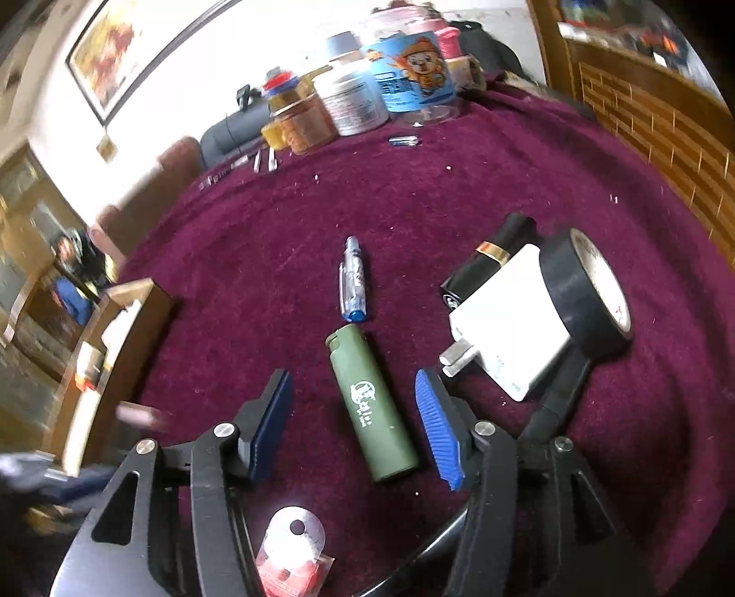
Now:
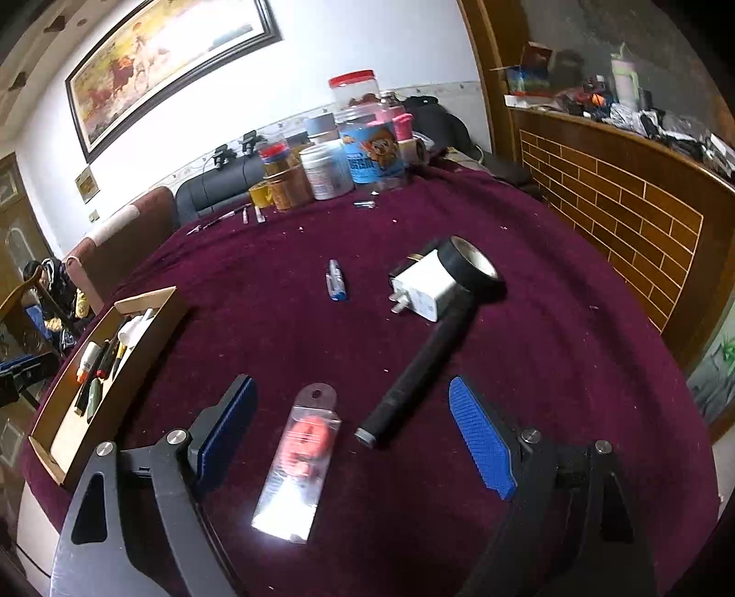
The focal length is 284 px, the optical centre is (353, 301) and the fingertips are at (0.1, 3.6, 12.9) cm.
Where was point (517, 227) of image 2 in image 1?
[632, 201]
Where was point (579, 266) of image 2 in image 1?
[719, 296]
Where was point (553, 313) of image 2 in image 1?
[688, 394]
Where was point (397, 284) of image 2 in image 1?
[459, 325]
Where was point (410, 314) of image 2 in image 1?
[477, 377]
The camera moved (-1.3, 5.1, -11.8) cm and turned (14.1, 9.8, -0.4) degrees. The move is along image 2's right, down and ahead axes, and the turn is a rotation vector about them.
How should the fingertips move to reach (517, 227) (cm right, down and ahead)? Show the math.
Same point in image 1: (632, 201)
Lens distortion: too large to triangulate
Depth ≈ 27.8 cm
Right of the camera ≈ 18.9 cm
Down from the camera ≈ -8.6 cm
Offset = (right, down, depth) - fingertips = (18.9, -8.6, 27.8) - (0.1, 3.6, 12.9) = (18.8, -12.2, 14.9) cm
Would closing now pinch that exact spot? no
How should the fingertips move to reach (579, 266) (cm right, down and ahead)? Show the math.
Same point in image 1: (719, 296)
Lens distortion: too large to triangulate
Depth ≈ 19.8 cm
Right of the camera ≈ 20.8 cm
Down from the camera ≈ -3.3 cm
Offset = (right, down, depth) - fingertips = (20.8, -3.3, 19.8) - (0.1, 3.6, 12.9) = (20.7, -6.9, 6.9) cm
Would closing now pinch that exact spot? no
